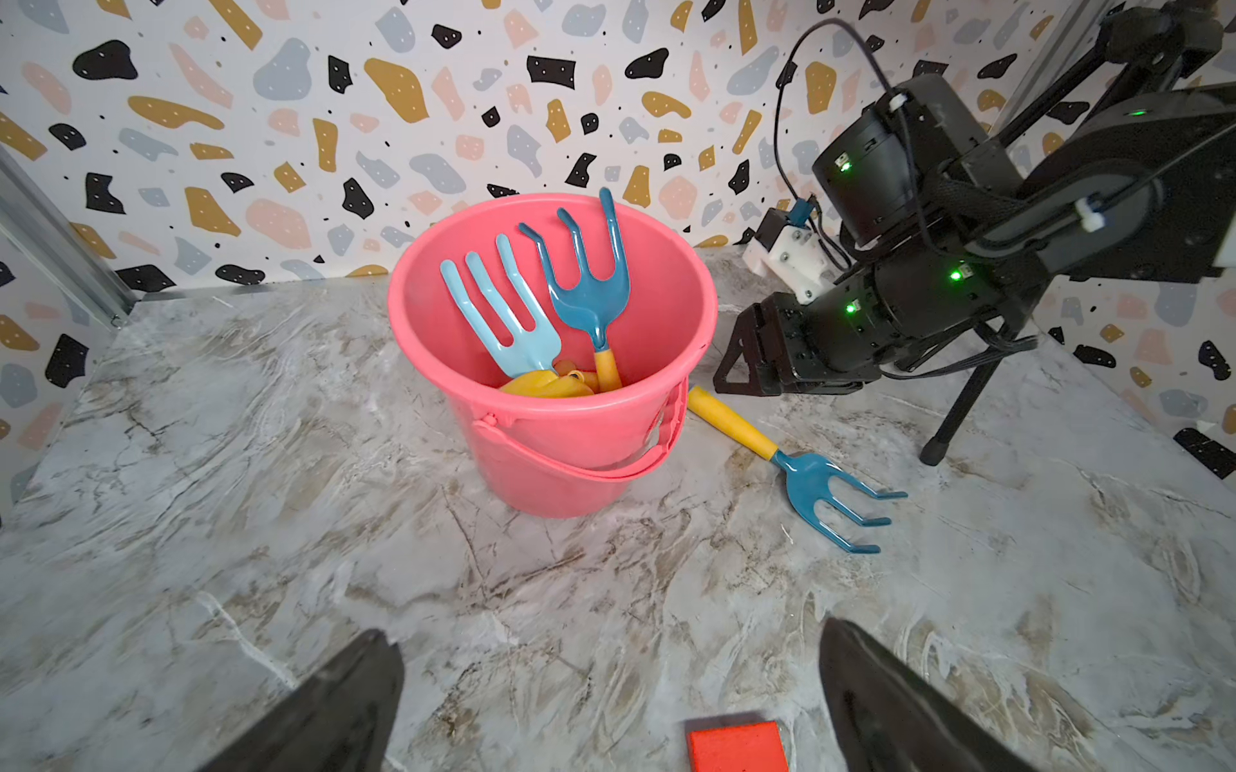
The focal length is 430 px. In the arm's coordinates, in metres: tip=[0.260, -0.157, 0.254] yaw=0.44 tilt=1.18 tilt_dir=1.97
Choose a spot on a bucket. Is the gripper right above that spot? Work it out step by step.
Bucket: pixel (554, 460)
Where the gripper would land: (567, 747)
Offset right in the picture ≈ -0.021 m
Offset up in the picture ≈ 0.114 m
Picture right, in the arm's axes = (cos(yaw), sin(yaw)) = (cos(0.44), sin(0.44)) = (0.905, 0.426)
Picture up, in the arm's axes = (-sin(yaw), cos(yaw)) = (-0.426, 0.905)
Move = offset right × picture right + offset up × picture up = -0.021 × (0.905, 0.426) + 0.114 × (-0.426, 0.905) = (-0.068, 0.094) m
Target = tip + move = (0.260, -0.157) + (-0.068, 0.094) = (0.192, -0.063) m
Length of the move = √((-0.068)² + 0.094²) = 0.116 m
Lined up (within 0.02 m)? 0.116 ≥ 0.02, so no
